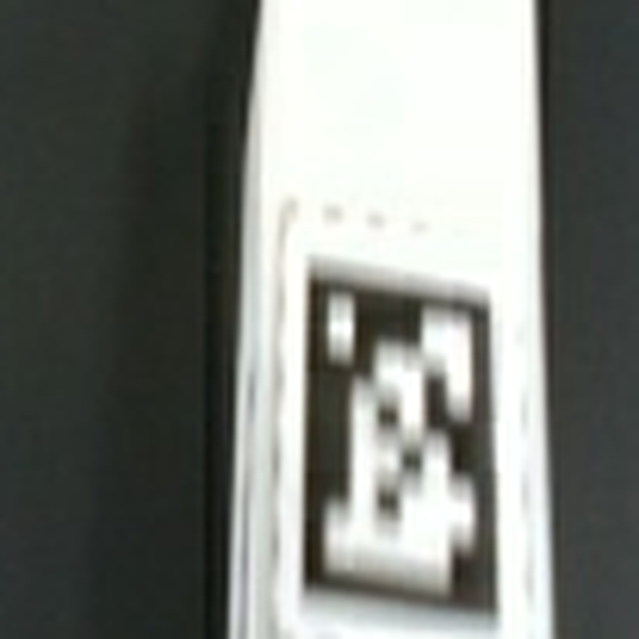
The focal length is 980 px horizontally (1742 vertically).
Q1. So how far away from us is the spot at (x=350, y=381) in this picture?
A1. 10.1 cm

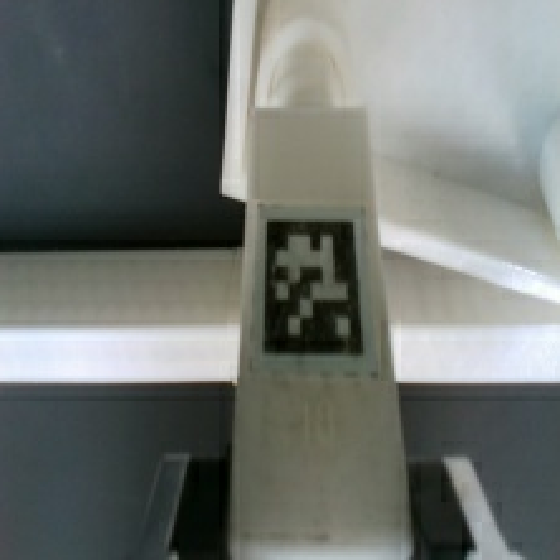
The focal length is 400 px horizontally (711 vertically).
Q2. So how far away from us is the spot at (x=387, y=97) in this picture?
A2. 15.9 cm

